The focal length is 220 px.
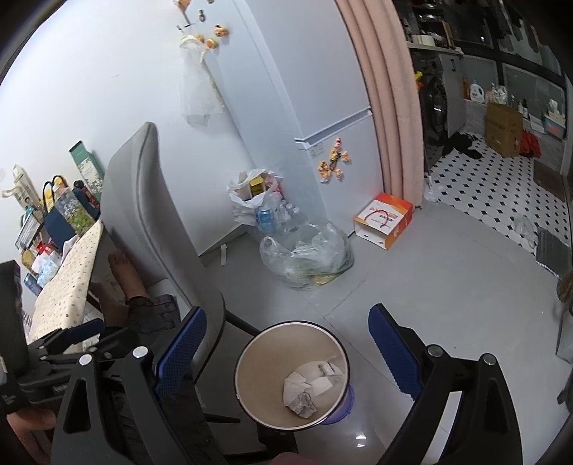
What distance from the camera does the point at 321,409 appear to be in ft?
1.544

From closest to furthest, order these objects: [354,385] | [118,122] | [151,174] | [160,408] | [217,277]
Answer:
[160,408] < [151,174] < [354,385] < [118,122] < [217,277]

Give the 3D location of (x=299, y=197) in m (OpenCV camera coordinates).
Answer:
(0.061, -0.229, 1.038)

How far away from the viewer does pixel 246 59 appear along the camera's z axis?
568 mm

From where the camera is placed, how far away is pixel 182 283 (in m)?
0.416

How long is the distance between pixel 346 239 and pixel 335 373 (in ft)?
1.734

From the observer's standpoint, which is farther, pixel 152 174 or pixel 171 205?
pixel 171 205

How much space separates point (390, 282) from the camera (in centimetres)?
87.0

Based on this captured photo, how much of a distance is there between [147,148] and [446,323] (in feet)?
3.469

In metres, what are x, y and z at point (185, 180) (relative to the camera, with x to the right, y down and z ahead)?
(-0.545, -0.350, 1.064)

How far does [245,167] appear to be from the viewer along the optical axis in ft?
4.010

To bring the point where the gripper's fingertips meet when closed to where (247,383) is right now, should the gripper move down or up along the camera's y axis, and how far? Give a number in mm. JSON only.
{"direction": "down", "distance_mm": 275}

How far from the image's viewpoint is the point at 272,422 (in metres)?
0.334

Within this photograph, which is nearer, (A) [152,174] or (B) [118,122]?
(A) [152,174]

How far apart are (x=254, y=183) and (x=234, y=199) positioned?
0.159 metres

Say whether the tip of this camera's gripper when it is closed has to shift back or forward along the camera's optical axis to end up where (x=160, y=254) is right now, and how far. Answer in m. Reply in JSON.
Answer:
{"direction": "forward", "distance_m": 0.237}

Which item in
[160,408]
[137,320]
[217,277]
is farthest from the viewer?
[217,277]

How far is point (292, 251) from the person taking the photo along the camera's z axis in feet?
2.976

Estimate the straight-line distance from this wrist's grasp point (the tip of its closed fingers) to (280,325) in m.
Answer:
0.362

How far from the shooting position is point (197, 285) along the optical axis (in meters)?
0.458

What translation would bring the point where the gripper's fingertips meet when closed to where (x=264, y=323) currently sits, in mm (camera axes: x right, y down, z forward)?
(-103, 315, 813)

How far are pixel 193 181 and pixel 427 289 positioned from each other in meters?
1.267

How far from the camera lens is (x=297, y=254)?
0.901 meters

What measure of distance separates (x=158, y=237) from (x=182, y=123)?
2.843 feet

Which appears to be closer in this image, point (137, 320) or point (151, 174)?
point (151, 174)

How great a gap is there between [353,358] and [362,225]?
62.1 cm

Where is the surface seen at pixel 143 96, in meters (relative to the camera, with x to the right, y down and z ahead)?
(-0.698, -0.723, 0.711)
